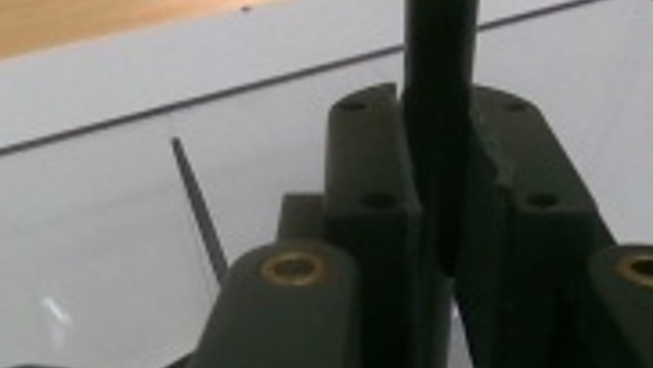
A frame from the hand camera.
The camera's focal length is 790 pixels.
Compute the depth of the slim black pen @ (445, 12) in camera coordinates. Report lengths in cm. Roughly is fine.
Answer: 10 centimetres, roughly.
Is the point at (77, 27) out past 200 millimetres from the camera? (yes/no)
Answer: yes
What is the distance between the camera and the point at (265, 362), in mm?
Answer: 68 millimetres from the camera.
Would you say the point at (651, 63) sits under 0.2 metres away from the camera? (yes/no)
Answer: yes
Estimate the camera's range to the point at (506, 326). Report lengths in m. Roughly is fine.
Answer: Close to 0.09 metres.
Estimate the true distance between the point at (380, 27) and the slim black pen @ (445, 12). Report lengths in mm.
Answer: Around 186 millimetres, point to point.
